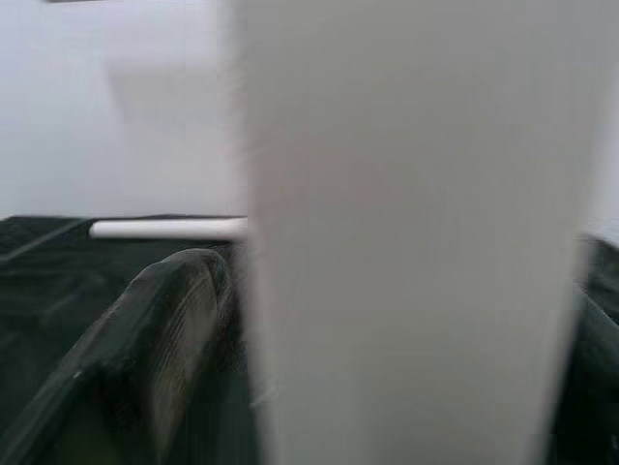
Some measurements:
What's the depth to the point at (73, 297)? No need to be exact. That's 46 centimeters.
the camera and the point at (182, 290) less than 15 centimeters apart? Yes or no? Yes.
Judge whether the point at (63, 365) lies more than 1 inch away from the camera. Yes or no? Yes.
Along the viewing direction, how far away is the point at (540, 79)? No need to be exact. The camera is 5 centimeters from the point at (540, 79).
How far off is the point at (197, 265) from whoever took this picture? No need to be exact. Approximately 8 centimeters.
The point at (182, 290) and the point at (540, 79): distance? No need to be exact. Approximately 6 centimeters.
